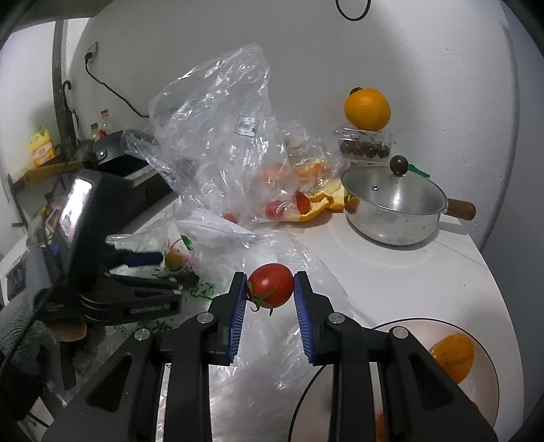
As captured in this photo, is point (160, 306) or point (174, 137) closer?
point (160, 306)

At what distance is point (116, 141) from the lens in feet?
1.311

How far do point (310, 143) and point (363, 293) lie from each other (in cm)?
27.8

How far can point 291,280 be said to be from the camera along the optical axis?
114 mm

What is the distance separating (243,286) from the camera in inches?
4.18

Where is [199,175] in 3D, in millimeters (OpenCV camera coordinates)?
(-108, -68, 301)

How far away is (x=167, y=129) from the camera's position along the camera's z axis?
0.258 meters

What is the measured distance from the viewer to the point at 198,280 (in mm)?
218

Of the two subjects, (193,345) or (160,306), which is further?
(160,306)

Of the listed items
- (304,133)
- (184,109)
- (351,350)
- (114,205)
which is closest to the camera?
(351,350)

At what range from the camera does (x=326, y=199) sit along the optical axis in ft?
1.045

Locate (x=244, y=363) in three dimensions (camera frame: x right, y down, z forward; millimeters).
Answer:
(-21, 114, 143)

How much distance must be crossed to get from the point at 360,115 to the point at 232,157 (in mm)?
257

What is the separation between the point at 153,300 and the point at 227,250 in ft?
0.361

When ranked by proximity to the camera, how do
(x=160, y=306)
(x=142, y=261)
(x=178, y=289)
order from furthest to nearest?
(x=142, y=261) > (x=178, y=289) > (x=160, y=306)

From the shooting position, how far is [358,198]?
0.257 m

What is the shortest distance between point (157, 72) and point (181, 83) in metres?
0.474

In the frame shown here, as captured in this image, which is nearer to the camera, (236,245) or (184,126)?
(236,245)

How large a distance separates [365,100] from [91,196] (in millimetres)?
425

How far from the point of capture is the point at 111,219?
106 millimetres

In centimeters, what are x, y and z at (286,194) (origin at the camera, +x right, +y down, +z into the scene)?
(2.0, -3.8, 30.6)

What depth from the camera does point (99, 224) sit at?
0.098m

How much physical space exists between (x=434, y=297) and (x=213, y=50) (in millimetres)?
702
